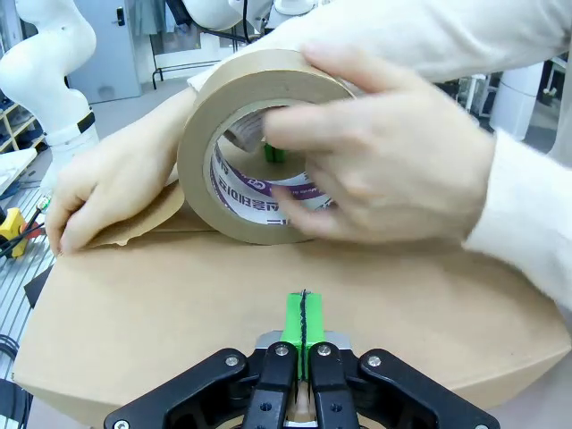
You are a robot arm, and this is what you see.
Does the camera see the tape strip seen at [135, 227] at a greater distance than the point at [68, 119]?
no

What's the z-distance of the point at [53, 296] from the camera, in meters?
I'd estimate 0.170 m.

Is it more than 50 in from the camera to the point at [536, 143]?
yes

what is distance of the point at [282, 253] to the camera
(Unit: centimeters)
Roughly 20.2 cm.

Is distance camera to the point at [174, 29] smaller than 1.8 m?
no

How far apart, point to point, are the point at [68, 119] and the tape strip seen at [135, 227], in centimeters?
I'd say 46.9 cm.

